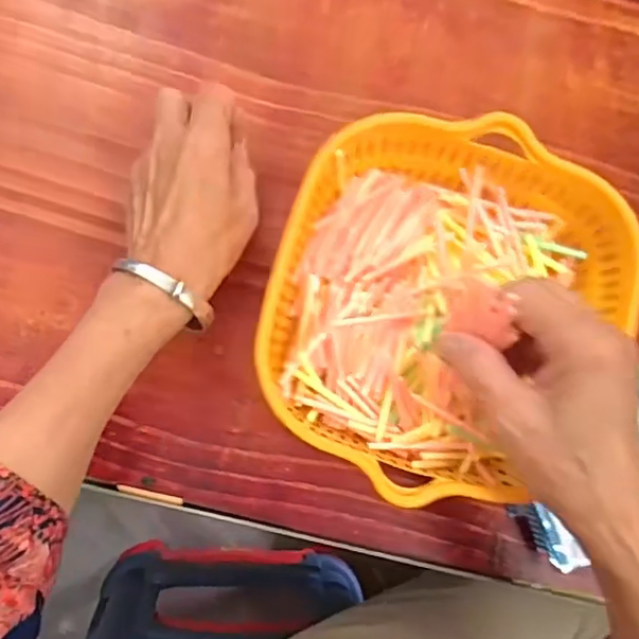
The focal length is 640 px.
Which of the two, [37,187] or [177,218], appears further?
[37,187]

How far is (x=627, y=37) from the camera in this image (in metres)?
0.505

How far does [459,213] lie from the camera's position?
1.312ft

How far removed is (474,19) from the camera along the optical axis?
49.3cm

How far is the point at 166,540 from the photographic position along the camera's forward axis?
3.001ft

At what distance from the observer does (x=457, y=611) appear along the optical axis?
0.418 metres

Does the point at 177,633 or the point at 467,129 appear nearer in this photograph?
the point at 467,129

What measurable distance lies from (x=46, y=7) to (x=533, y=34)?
333mm

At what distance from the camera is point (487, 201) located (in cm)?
39.9

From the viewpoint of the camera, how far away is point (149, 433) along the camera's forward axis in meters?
0.390

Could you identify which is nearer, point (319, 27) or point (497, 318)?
point (497, 318)

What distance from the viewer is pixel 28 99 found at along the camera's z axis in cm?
41.8

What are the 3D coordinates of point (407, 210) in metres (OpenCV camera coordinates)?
(0.049, -0.060, 0.402)

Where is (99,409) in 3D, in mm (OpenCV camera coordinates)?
(-113, 47, 309)

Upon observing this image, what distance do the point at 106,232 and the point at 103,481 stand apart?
0.520 ft

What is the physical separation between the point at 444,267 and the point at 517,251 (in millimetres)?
42

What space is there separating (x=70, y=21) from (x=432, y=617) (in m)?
0.465

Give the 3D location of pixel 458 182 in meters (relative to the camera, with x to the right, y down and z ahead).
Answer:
(0.079, -0.075, 0.405)

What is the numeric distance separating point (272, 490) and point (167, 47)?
0.300 metres

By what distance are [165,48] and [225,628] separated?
544mm

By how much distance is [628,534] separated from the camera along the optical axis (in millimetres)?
275

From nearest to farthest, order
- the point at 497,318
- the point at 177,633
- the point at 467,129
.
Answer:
the point at 497,318 < the point at 467,129 < the point at 177,633

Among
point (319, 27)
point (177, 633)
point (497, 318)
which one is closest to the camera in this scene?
point (497, 318)
